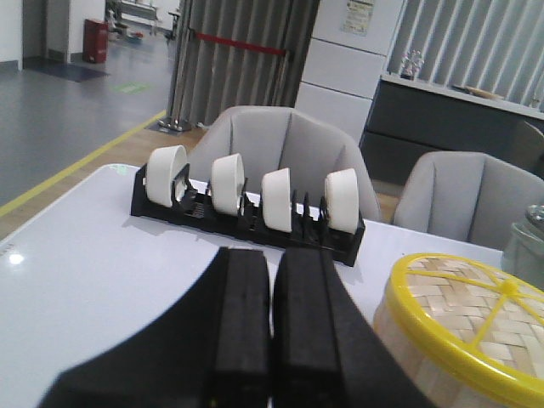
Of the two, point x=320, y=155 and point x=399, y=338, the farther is point x=320, y=155.
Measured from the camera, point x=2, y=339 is 0.426 meters away.
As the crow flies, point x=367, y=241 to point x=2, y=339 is 0.626 meters.
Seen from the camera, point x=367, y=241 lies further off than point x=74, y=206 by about 0.136 meters.
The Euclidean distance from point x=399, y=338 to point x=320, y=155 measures 0.687 meters.
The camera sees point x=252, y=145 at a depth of 1.052 meters.
